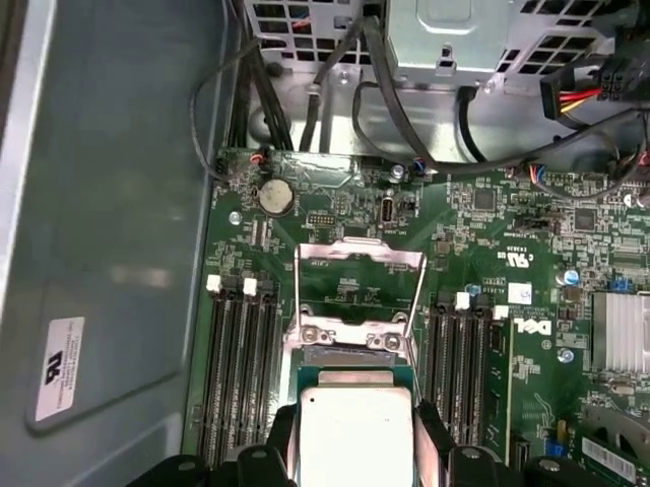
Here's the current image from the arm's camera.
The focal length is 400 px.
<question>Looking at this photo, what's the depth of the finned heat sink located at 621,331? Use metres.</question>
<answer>Its depth is about 0.216 metres.</answer>
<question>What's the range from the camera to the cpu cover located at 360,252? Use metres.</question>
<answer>I'd estimate 0.229 metres.</answer>
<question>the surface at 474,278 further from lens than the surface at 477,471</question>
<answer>Yes.</answer>
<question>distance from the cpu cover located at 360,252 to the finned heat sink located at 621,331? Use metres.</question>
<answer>Looks like 0.148 metres.</answer>
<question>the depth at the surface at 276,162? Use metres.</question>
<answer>Maybe 0.245 metres.</answer>
